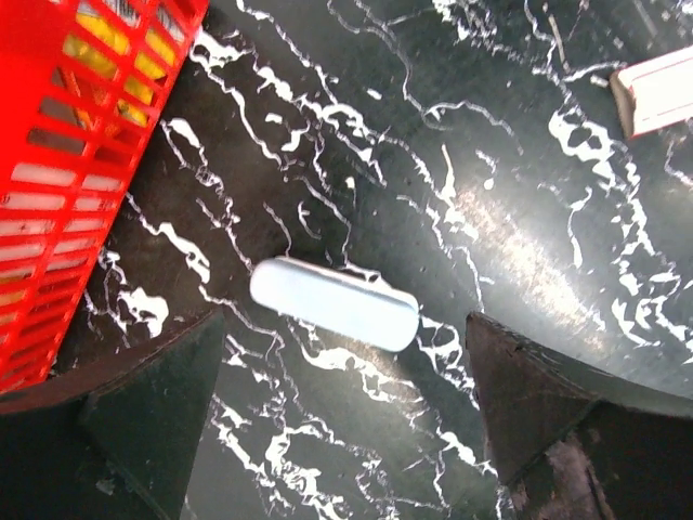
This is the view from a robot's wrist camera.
Prompt: fingertips—the red basket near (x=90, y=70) distance?
a. 177 millimetres b. 84 millimetres c. 40 millimetres d. 19 millimetres
Response: a. 177 millimetres

